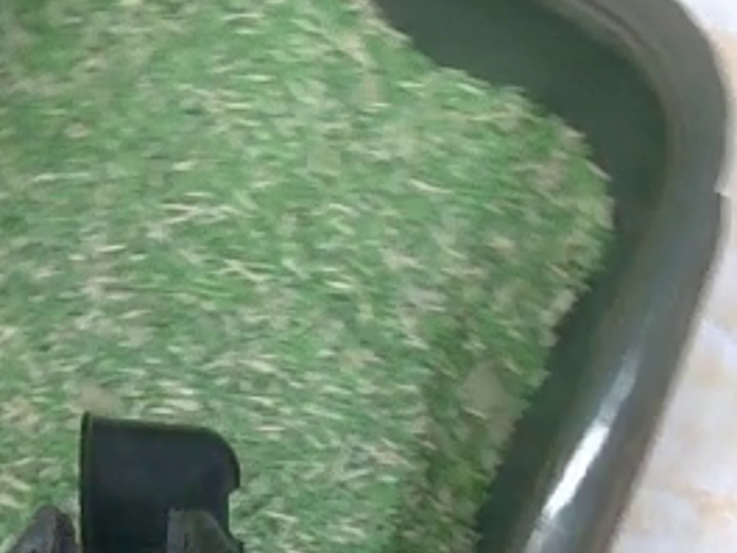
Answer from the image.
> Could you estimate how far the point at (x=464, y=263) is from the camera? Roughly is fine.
Roughly 373 mm.
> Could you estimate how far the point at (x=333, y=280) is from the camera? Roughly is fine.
Roughly 360 mm.
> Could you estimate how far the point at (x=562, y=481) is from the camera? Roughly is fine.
Roughly 271 mm.
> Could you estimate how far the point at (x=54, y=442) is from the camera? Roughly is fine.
Roughly 302 mm.
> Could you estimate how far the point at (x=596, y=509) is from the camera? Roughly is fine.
Roughly 277 mm.
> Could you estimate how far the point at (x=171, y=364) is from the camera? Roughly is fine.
Roughly 321 mm.
